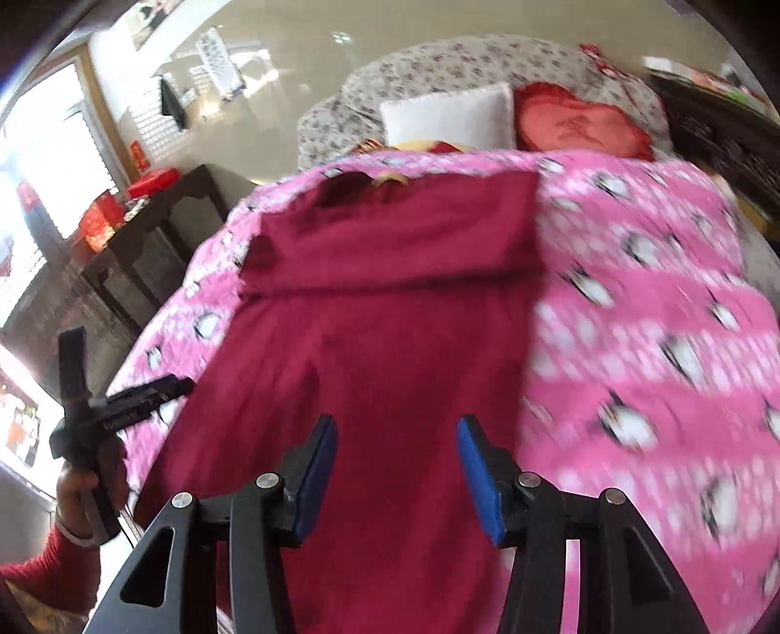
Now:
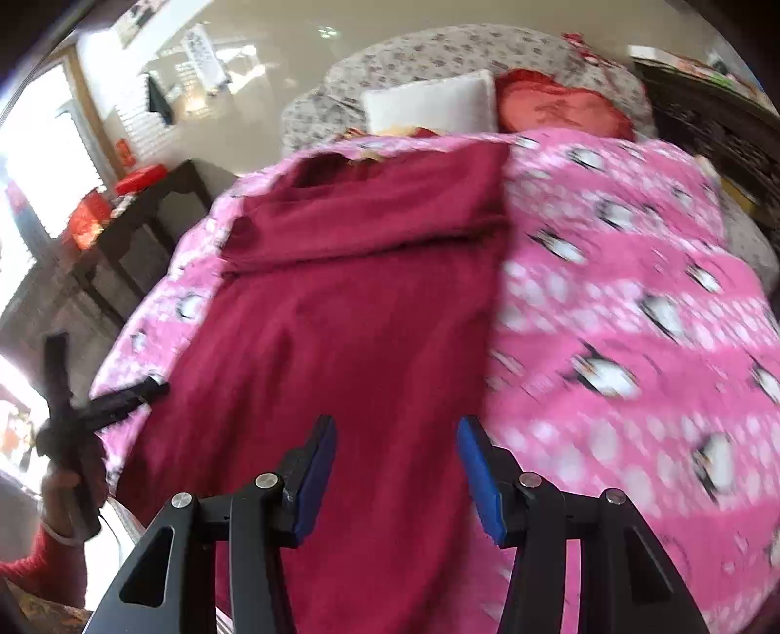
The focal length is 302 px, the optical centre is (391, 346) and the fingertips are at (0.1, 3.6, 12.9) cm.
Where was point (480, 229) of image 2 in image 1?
[513, 268]
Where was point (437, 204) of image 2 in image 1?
[468, 239]
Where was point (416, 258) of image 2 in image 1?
[446, 294]
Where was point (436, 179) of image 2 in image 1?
[466, 210]
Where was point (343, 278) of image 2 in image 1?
[370, 311]
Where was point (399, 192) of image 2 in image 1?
[427, 221]
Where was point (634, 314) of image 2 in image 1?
[657, 358]
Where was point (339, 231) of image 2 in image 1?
[365, 260]
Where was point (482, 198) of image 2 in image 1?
[515, 236]
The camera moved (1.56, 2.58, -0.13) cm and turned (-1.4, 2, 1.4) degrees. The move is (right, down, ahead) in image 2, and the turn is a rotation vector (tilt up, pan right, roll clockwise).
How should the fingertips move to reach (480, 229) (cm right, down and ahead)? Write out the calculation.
Match in image 1: (513, 268)
Lens distortion: too large to triangulate
Depth by eye: about 22.9 cm
Right of the camera: about 7.4 cm
Down from the camera: about -9.6 cm
From the fingertips = (right, down, depth) - fingertips = (7.4, -9.6, 22.9) - (0.1, 3.6, 12.9) = (7.3, -13.2, 10.0) cm
If I closed now, would that point be between the fingertips? no
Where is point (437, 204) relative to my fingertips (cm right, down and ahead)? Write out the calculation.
Match in image 1: (468, 239)
Lens distortion: too large to triangulate
Depth by eye: about 25.6 cm
Right of the camera: about 4.2 cm
Down from the camera: about -13.1 cm
From the fingertips = (right, down, depth) - fingertips = (4.2, -13.1, 25.6) - (0.1, 3.6, 12.9) = (4.1, -16.7, 12.7) cm
If I closed now, would that point be between the fingertips? no
